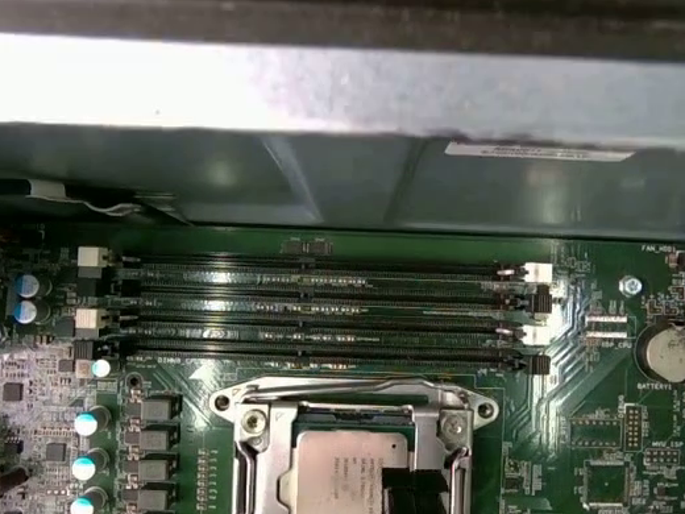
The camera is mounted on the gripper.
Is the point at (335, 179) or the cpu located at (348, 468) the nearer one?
The point at (335, 179)

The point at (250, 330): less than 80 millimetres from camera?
No

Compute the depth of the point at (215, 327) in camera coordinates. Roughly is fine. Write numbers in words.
One hundred eighty-seven millimetres

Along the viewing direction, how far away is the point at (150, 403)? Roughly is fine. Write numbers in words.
One hundred eighty-one millimetres

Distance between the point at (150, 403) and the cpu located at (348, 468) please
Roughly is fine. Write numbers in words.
Seventy-one millimetres

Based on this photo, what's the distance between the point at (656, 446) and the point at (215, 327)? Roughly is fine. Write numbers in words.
One hundred sixty-six millimetres

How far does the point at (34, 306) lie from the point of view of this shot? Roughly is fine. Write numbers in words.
One hundred eighty-three millimetres

